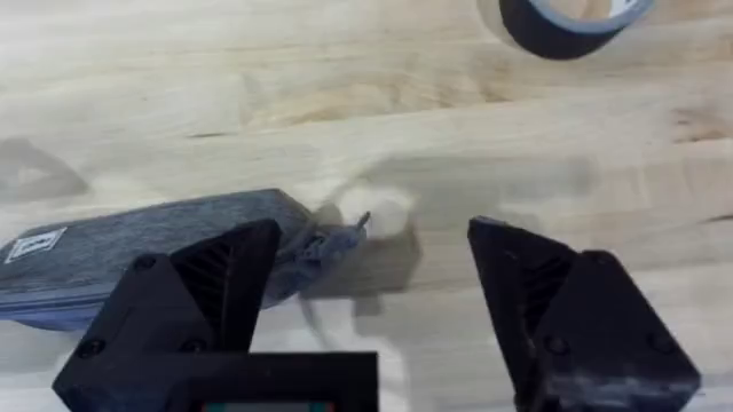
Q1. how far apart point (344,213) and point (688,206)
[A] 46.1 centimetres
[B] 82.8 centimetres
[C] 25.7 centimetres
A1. C

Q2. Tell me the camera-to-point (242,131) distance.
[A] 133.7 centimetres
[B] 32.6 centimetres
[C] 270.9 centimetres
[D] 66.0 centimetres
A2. B

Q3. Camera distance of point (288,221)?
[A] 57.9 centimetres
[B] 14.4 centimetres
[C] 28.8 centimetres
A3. C

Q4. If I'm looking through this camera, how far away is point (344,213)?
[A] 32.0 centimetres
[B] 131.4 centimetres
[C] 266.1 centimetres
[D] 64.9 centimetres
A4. A

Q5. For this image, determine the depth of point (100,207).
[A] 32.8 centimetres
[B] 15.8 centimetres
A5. A

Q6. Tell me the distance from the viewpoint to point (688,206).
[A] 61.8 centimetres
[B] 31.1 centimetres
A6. B

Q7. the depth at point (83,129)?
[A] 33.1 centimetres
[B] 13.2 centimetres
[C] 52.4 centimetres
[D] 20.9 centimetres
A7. A

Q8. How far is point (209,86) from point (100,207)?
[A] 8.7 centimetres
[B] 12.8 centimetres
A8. B

